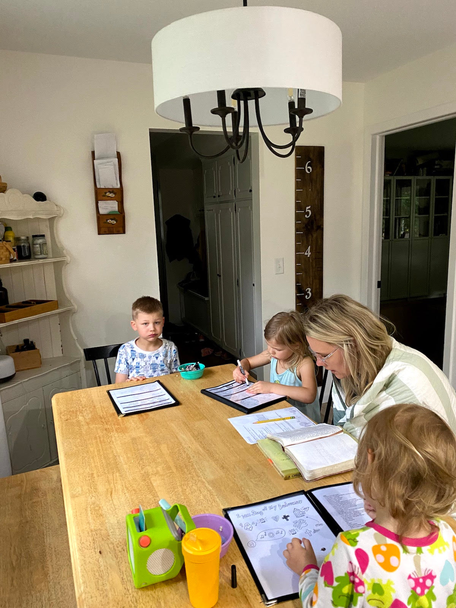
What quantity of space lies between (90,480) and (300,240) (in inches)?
103

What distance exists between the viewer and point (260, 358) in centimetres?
231

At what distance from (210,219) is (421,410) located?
168 inches

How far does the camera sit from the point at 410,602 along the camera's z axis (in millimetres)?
778

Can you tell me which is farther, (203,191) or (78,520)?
(203,191)

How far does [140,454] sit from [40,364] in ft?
5.11

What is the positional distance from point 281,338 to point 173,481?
0.87m

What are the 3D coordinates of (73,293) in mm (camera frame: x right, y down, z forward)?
(-1005, -68, 2967)

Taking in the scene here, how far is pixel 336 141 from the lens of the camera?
355 centimetres

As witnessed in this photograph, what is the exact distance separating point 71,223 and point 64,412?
1463mm

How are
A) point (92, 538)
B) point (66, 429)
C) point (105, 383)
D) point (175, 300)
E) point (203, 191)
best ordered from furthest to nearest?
point (175, 300)
point (203, 191)
point (105, 383)
point (66, 429)
point (92, 538)

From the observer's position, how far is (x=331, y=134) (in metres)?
3.53

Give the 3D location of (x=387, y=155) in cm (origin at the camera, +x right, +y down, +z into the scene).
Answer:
(247, -230, 708)

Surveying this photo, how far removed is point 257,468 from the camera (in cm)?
135

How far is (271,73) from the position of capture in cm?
98

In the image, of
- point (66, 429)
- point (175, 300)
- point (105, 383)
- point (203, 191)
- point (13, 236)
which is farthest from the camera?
point (175, 300)

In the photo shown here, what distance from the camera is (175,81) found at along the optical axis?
1.04 metres

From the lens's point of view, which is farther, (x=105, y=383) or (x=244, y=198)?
(x=244, y=198)

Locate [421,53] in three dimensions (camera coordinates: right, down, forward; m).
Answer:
(1.22, -1.59, 2.89)

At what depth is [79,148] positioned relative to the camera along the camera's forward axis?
2867 mm

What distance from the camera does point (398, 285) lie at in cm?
748

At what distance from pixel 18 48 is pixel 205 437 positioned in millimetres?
2446
